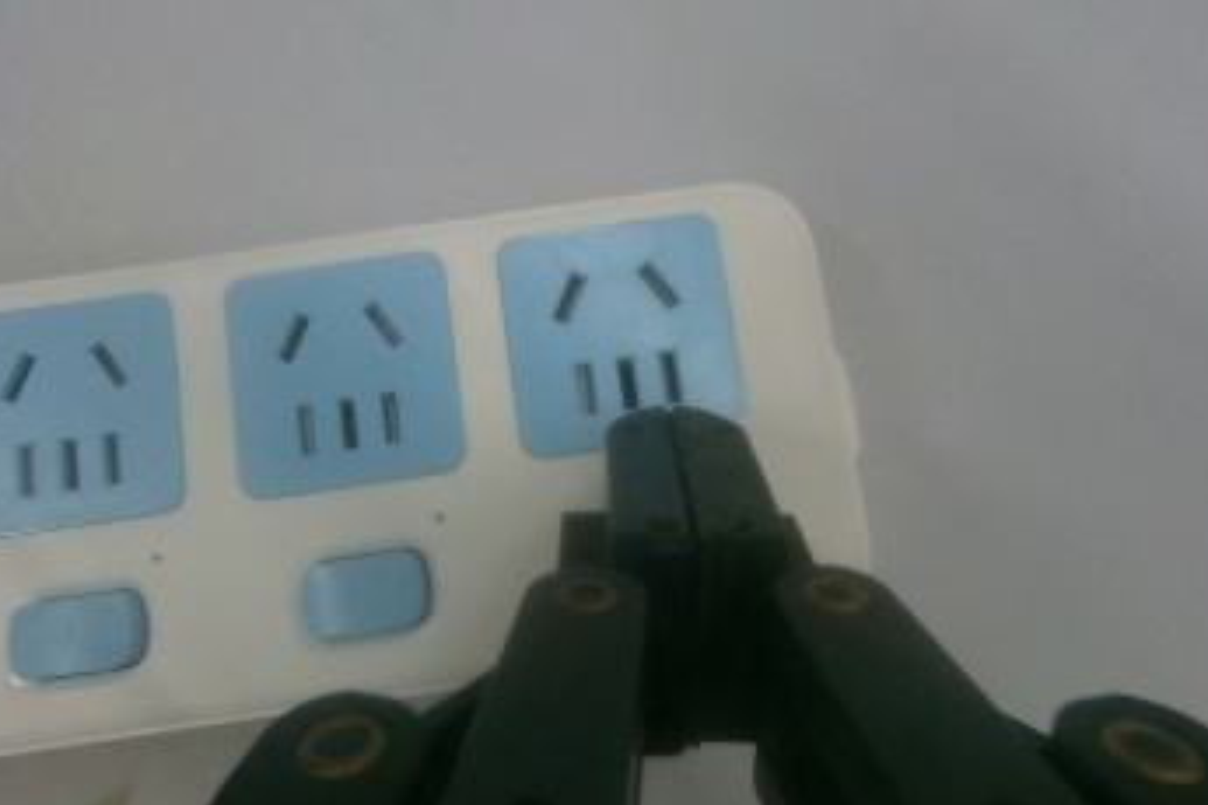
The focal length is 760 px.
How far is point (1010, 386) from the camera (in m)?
0.143
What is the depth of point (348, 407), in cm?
11.3
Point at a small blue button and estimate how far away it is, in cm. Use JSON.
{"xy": [78, 635], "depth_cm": 10.7}
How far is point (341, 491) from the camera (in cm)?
11.2
